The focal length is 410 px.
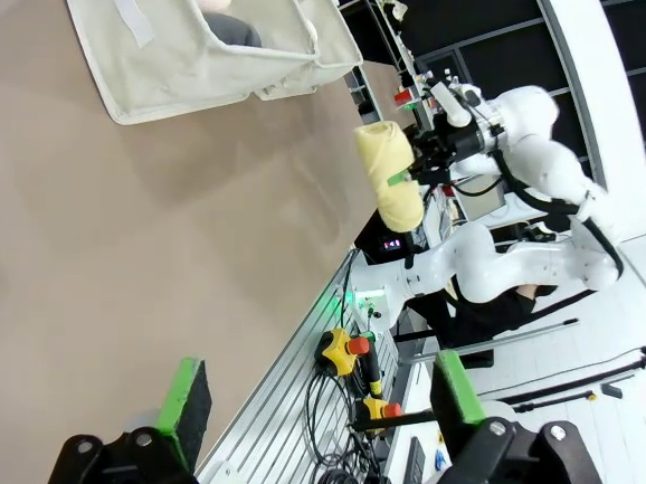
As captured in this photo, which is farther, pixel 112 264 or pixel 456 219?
pixel 456 219

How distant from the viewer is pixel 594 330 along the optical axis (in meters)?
2.975

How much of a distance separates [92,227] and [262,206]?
0.273m

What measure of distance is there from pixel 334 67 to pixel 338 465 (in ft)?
2.571

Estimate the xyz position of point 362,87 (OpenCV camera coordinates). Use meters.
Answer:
(0.204, -0.784, 1.961)

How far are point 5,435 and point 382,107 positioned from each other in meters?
2.058

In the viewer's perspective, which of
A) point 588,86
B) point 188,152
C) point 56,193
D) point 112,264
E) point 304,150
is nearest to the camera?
point 56,193

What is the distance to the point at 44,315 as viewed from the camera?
0.791 ft

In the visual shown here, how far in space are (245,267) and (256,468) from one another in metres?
0.345

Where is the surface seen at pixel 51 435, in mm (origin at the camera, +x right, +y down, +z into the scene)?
(-189, 134, 215)

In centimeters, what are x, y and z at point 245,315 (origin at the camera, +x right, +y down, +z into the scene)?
(-8.9, 8.4, 45.3)

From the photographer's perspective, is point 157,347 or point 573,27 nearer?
point 157,347

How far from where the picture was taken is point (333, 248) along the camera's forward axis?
2.368 feet

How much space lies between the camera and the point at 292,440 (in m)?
0.683

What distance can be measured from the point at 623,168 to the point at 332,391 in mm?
4494

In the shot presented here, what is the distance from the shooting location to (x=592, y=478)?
0.230 feet

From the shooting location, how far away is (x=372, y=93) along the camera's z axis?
1922mm

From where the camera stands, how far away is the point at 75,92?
0.307 m

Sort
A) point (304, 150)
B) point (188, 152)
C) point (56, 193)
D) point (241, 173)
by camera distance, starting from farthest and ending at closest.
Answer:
point (304, 150), point (241, 173), point (188, 152), point (56, 193)

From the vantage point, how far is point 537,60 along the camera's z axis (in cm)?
377.4

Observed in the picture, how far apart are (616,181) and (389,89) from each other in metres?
3.229

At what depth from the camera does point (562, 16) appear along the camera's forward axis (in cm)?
333.8

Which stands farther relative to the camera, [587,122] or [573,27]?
[587,122]
